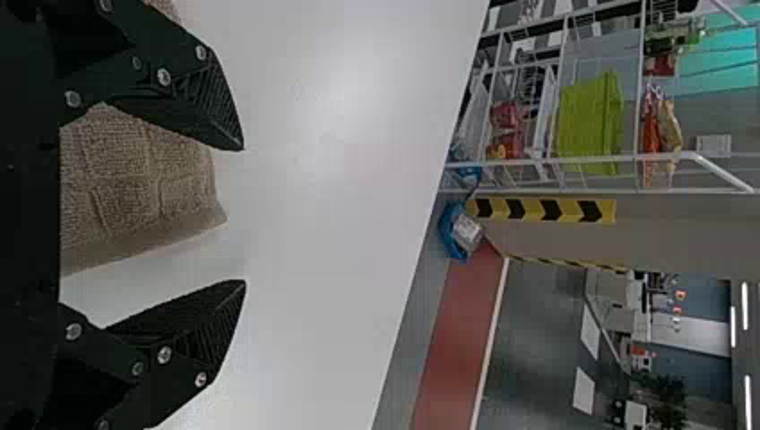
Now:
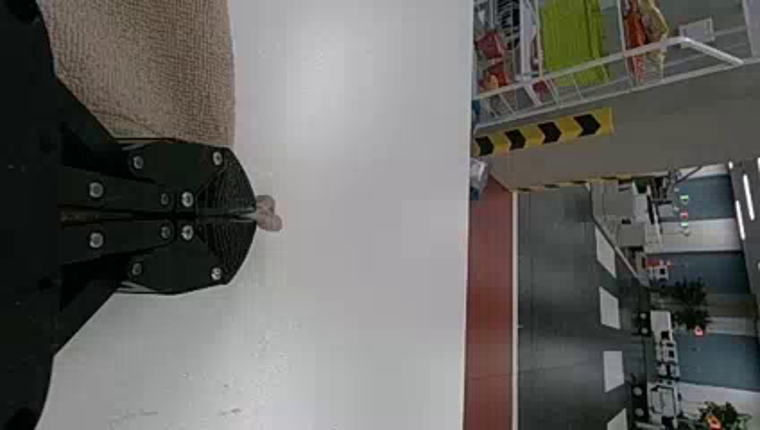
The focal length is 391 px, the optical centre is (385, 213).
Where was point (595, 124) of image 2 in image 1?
[597, 213]
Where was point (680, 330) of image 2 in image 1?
[654, 427]
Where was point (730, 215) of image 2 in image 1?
[724, 320]
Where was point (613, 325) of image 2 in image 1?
[585, 409]
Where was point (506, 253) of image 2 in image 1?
[485, 318]
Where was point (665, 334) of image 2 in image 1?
[638, 427]
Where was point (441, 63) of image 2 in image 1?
[400, 169]
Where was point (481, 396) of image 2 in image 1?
out of view
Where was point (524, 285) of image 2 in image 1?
[498, 349]
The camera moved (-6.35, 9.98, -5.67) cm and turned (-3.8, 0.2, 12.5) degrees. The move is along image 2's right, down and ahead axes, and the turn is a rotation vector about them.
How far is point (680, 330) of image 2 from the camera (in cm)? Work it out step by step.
Same point in image 1: (654, 427)
Lens distortion: small
Without the rotation = (654, 427) rotated by (3.8, -0.2, -12.5) degrees = (680, 334)
Shift in y = 334 − 330 = 4 px, too small to triangulate
Depth by eye ≈ 1054.7 cm
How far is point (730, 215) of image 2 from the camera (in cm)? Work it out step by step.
Same point in image 1: (724, 320)
Lens distortion: small
Without the rotation = (724, 320) rotated by (3.8, -0.2, -12.5) degrees = (731, 218)
Shift in y = 218 − 215 = 3 px, too small to triangulate
Depth by eye ≈ 981.6 cm
